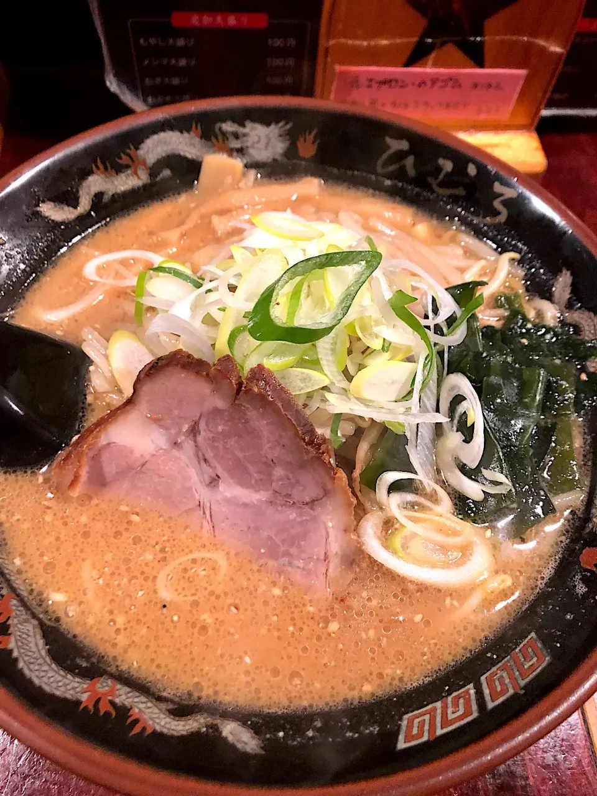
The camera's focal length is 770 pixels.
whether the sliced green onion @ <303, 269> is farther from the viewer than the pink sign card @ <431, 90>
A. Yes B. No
B
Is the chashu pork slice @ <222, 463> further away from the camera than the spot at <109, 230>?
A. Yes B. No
B
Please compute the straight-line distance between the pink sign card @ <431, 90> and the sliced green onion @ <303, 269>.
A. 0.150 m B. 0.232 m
A
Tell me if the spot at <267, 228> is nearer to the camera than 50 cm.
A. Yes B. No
A
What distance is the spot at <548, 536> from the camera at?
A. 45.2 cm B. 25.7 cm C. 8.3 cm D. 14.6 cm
B
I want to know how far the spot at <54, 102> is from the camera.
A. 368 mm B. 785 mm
A
